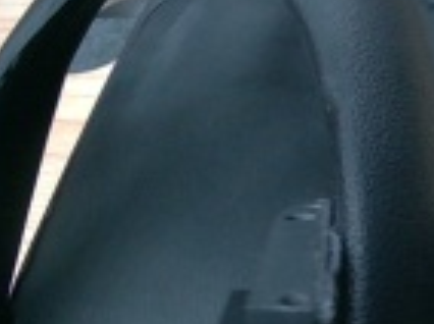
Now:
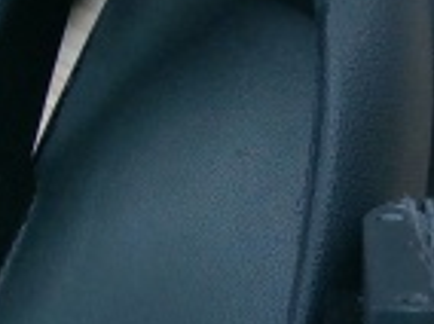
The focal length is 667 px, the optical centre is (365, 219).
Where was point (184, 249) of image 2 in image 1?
out of view
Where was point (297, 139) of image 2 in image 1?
out of view
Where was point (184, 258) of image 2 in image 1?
out of view
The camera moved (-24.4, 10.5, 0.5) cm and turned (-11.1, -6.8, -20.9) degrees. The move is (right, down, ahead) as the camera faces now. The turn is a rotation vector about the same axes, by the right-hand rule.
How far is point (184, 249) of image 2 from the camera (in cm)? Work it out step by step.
Same point in image 1: out of view, so can't triangulate
Depth ≈ 16.4 cm
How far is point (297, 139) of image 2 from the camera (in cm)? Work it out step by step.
Same point in image 1: out of view, so can't triangulate
Depth ≈ 16.6 cm
